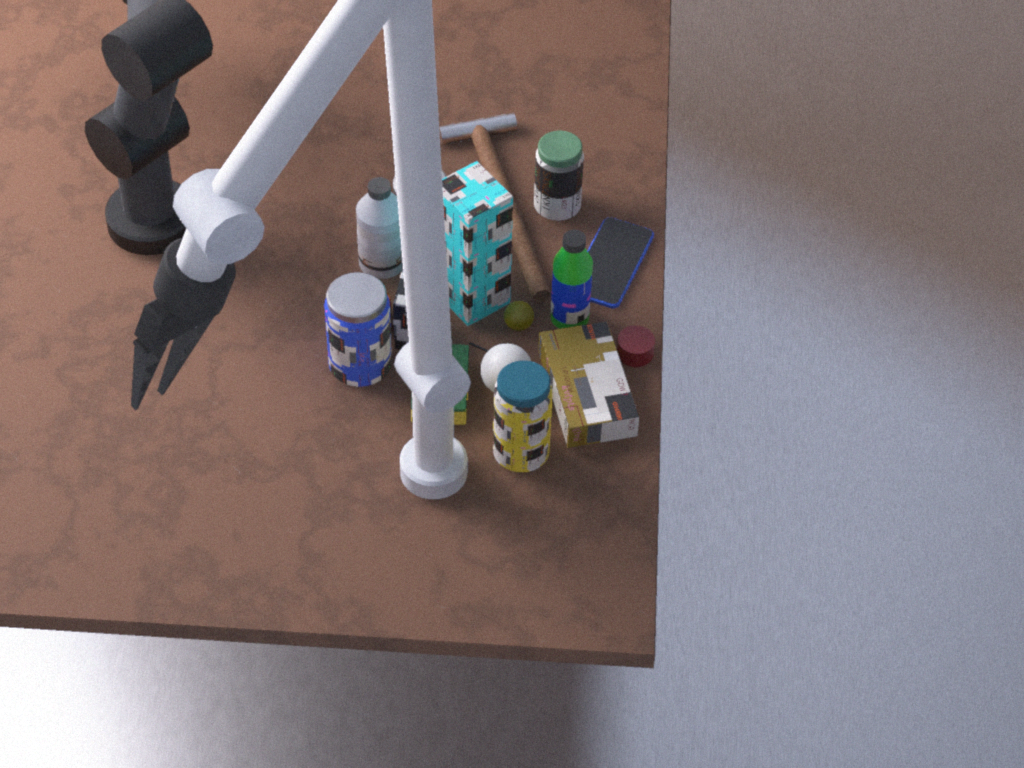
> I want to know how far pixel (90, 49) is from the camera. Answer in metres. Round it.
3.2 m
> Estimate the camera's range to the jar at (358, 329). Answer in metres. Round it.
2.7 m
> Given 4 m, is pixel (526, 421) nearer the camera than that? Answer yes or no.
yes
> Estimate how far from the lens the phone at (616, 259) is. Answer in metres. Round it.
3.0 m
